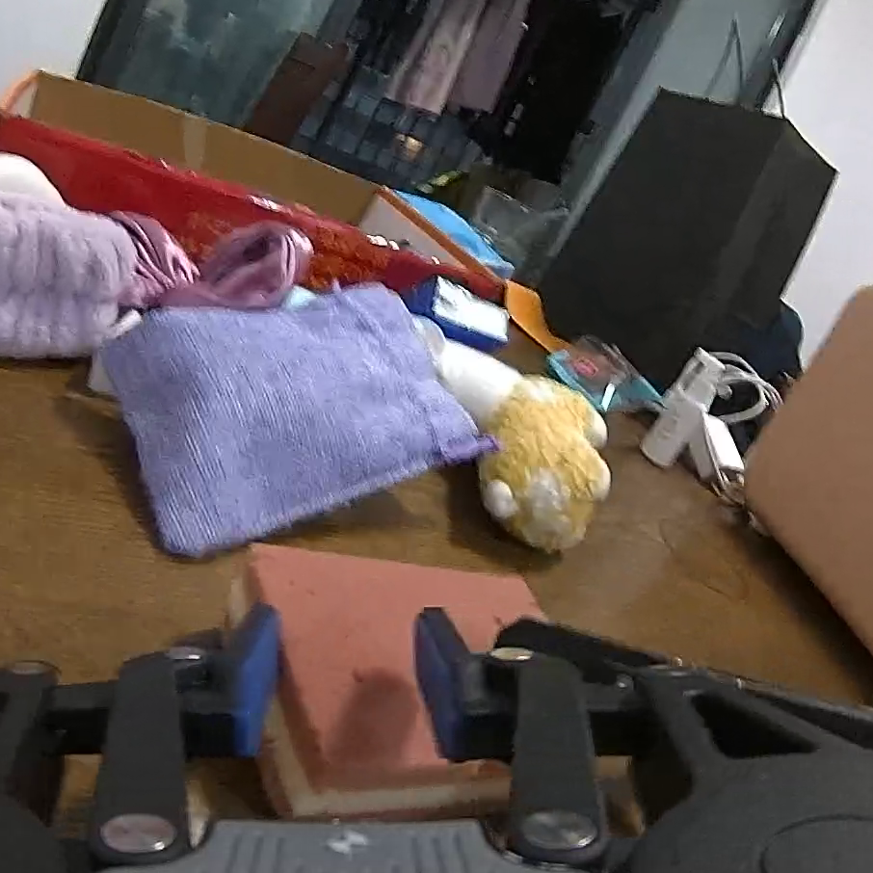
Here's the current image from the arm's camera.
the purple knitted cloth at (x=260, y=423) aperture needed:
77mm
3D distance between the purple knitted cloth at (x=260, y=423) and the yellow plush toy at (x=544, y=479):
130mm
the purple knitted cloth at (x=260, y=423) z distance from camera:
234mm
